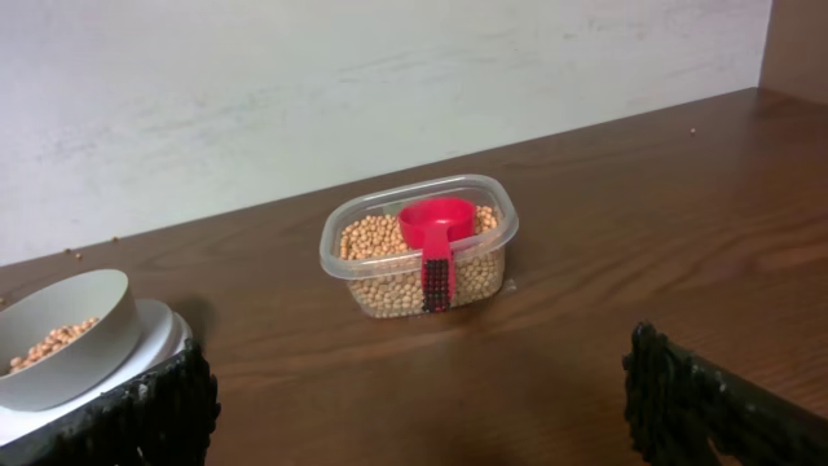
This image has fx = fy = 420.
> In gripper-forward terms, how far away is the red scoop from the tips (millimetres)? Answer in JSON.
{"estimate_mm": 211}
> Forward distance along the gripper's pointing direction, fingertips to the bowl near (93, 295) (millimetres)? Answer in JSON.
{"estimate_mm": 232}
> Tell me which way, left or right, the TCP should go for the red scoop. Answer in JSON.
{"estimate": "right"}
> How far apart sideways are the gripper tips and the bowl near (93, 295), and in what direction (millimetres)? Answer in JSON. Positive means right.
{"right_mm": -277}
